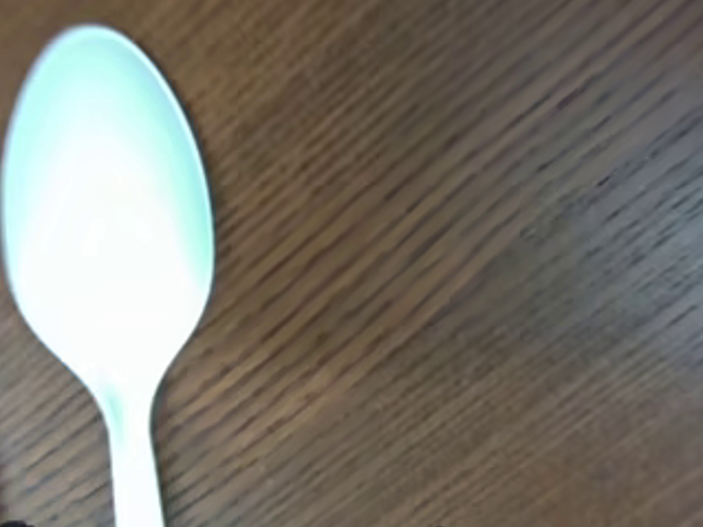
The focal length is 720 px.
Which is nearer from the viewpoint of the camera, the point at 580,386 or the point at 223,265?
the point at 223,265

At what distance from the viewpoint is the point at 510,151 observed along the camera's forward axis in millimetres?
142

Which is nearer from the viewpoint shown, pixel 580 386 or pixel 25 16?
pixel 25 16

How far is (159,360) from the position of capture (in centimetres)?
13.4

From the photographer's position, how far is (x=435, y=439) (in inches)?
5.94

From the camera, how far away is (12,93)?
0.12 meters

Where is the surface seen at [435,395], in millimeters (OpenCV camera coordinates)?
(16, 27, 149)

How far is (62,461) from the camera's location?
13.6 centimetres

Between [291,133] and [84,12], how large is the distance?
0.139 feet

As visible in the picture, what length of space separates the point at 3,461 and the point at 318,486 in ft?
0.21

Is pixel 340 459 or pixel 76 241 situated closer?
pixel 76 241

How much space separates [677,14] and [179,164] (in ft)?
0.31

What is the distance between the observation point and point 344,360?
0.470ft

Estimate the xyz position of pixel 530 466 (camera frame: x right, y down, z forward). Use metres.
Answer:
(0.037, 0.043, 0.156)

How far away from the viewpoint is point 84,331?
0.425 ft

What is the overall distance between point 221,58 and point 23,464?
8.8 centimetres

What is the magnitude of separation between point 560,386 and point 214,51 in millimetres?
96

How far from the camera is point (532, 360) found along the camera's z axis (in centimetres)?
15.1

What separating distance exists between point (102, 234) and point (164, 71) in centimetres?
3.1

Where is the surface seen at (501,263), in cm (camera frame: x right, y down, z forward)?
(2.8, 0.0, 14.6)

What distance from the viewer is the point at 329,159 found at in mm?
135
